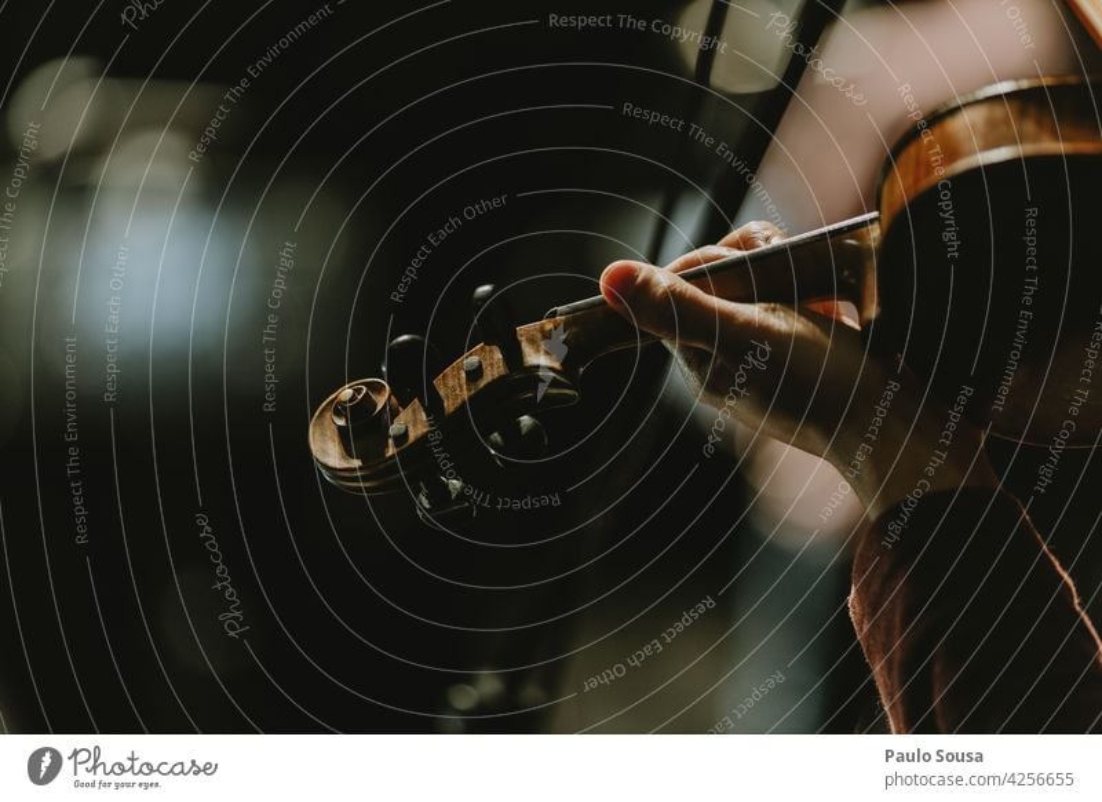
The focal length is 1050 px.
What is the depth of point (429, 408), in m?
0.362
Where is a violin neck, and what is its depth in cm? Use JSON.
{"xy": [732, 281], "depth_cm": 37.1}
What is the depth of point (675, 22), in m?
0.400
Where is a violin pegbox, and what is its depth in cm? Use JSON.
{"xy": [445, 409], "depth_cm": 36.3}
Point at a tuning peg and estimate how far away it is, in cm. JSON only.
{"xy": [412, 371], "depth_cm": 35.5}
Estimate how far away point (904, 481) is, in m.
0.384
